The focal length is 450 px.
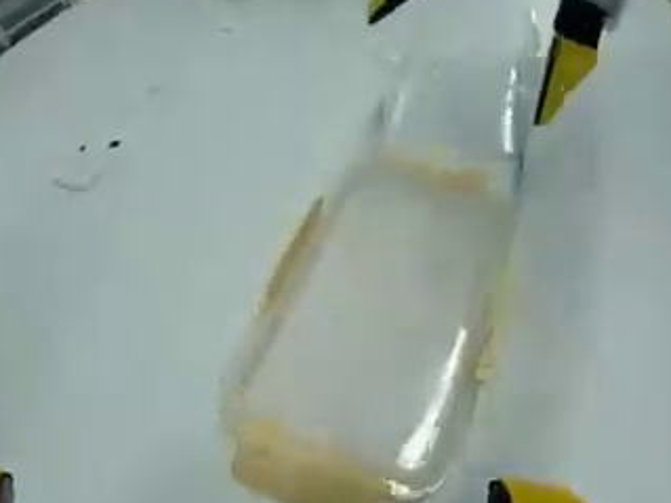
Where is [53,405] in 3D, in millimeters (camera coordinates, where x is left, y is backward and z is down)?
(152, -197, 84)

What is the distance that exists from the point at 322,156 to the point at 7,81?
604mm

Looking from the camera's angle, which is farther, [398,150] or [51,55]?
[51,55]

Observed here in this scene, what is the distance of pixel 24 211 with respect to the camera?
30.4cm

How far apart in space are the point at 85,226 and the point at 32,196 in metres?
0.092

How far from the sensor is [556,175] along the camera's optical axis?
27.1 cm

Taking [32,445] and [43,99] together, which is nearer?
[32,445]

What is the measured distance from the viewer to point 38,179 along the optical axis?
1.084 feet

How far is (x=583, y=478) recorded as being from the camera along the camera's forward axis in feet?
0.519

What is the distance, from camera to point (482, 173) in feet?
0.906

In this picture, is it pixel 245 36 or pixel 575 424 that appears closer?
pixel 575 424

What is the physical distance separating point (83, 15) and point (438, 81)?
0.721 meters

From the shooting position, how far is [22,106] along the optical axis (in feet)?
1.471

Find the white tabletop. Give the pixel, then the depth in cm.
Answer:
[9,302], 24.5 cm

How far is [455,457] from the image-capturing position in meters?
0.173

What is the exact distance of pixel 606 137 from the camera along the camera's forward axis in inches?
11.56

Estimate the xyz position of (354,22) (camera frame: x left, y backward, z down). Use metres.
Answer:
(-0.029, -0.442, -0.250)

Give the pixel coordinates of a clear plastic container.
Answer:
(377, 323)

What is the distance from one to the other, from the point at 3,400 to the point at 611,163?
0.436m
